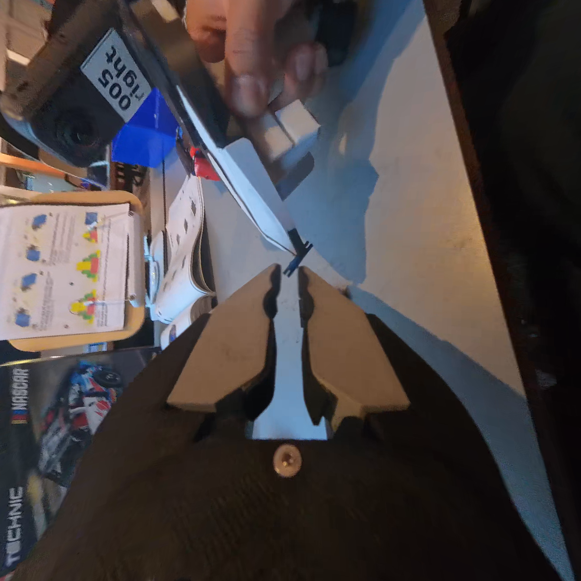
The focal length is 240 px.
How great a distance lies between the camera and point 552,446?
0.330 ft

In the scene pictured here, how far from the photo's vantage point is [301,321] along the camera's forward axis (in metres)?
0.203

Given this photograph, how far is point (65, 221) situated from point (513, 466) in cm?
75.0

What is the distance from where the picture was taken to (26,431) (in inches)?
16.97

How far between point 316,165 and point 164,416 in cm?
20.4

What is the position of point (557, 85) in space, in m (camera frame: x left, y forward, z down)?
(-0.182, 0.166, -0.140)

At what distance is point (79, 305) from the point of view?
486mm

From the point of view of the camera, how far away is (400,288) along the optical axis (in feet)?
0.483

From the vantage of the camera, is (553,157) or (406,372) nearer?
(406,372)

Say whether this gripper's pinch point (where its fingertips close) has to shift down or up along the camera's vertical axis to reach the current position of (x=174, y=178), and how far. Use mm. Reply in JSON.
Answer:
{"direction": "up", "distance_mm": 236}

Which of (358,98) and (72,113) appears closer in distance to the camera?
(72,113)

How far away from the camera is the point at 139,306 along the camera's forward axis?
50.5cm

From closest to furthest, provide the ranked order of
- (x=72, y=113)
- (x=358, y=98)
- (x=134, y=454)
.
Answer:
(x=134, y=454), (x=72, y=113), (x=358, y=98)

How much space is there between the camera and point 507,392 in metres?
0.109

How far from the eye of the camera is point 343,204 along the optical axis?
0.181 meters

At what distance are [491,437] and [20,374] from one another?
2.170 feet

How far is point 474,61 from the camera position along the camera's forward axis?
0.209 m

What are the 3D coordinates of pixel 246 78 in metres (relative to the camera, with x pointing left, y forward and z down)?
(0.021, 0.119, -0.103)

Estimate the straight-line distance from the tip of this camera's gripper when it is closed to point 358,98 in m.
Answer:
0.131

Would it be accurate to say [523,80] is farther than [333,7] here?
Yes

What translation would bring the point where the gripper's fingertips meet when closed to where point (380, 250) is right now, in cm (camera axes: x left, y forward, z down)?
(-5.8, 0.5, -1.1)

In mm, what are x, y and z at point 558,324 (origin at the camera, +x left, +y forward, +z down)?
(-241, 219, 31)

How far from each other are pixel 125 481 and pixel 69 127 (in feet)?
0.628

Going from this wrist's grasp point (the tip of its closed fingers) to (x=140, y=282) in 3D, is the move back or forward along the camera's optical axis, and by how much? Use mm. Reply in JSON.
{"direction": "forward", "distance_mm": 361}

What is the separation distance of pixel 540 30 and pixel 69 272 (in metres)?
0.723

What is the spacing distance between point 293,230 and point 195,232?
33.0 cm

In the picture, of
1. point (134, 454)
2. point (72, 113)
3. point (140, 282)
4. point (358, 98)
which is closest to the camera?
point (134, 454)
